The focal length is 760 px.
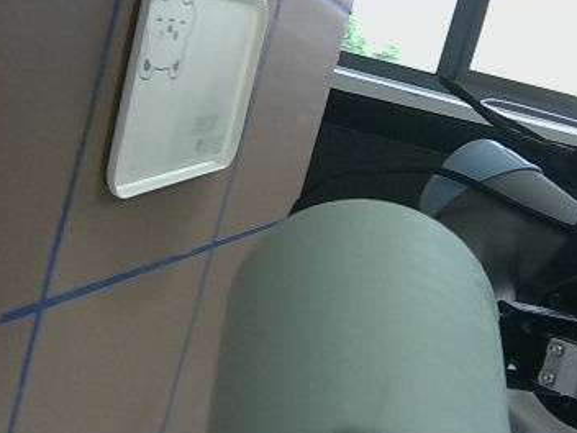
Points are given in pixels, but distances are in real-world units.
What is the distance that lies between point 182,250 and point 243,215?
219 millimetres

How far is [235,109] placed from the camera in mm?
982

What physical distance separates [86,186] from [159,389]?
1.438ft

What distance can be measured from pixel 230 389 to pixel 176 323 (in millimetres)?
890

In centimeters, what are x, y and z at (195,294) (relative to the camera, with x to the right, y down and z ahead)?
(-12.9, 10.8, 107.1)

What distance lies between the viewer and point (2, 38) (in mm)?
531

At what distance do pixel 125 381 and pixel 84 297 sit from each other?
20.4 cm

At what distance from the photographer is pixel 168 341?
1030 mm

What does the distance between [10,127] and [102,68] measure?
121 millimetres

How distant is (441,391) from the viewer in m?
0.16

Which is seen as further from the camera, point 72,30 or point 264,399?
point 72,30

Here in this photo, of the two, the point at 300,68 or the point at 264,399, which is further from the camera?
the point at 300,68

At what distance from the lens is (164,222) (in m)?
0.89

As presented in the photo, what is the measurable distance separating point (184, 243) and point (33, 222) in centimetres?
34.3

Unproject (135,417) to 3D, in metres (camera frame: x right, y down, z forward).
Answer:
(-0.197, 0.257, 0.999)

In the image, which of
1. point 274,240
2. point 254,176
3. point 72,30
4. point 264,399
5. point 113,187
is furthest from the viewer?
point 254,176

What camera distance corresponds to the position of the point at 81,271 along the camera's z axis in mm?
741

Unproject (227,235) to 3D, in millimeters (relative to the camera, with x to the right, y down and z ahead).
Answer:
(-90, 27, 1124)

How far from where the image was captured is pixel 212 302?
1.15 m

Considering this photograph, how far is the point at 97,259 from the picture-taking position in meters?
0.77

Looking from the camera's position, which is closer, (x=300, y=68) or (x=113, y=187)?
(x=113, y=187)

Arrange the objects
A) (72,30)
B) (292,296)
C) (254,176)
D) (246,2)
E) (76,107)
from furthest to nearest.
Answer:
1. (254,176)
2. (246,2)
3. (76,107)
4. (72,30)
5. (292,296)

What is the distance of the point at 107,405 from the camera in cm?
90.2
